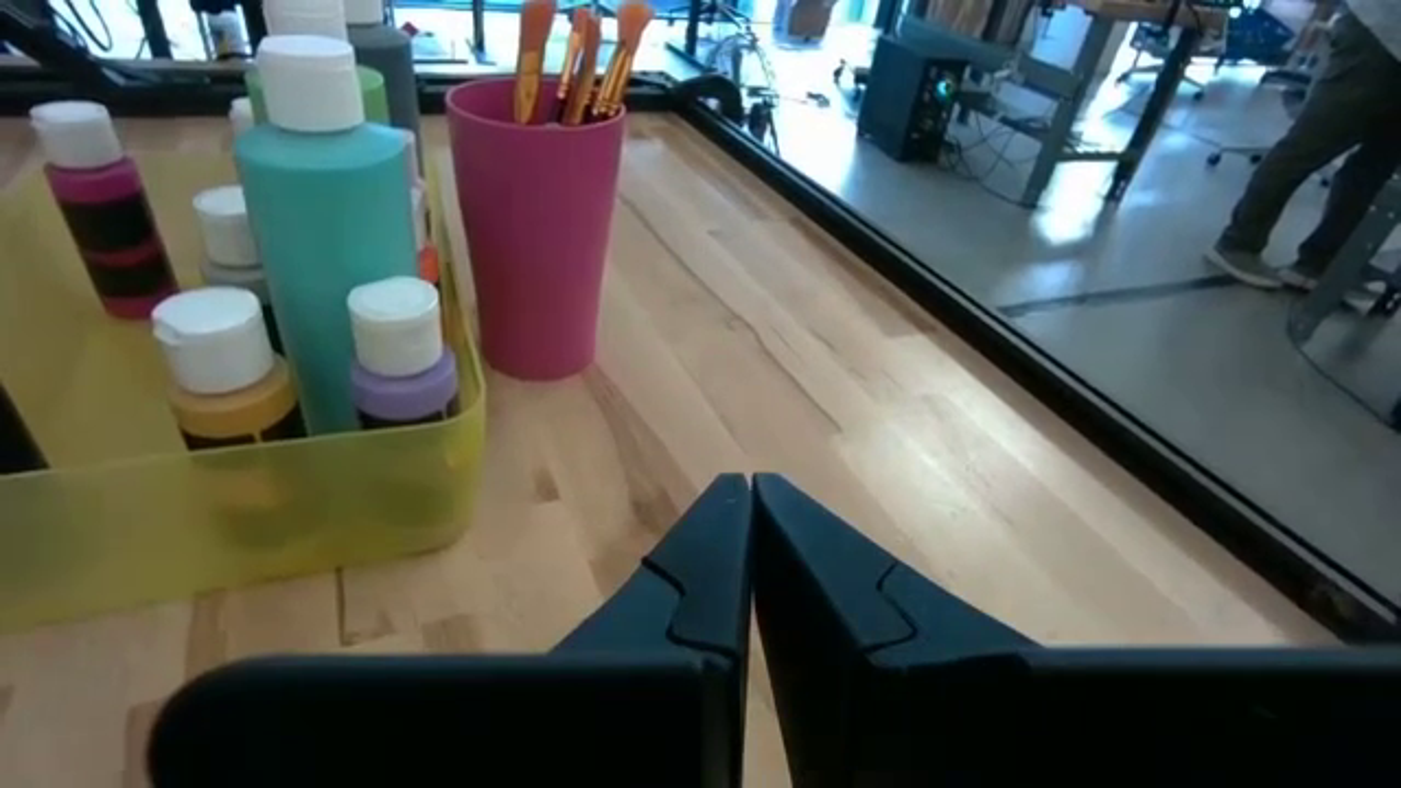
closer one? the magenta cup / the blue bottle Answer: the blue bottle
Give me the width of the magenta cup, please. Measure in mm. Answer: about 64 millimeters
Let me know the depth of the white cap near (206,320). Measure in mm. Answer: about 199 millimeters
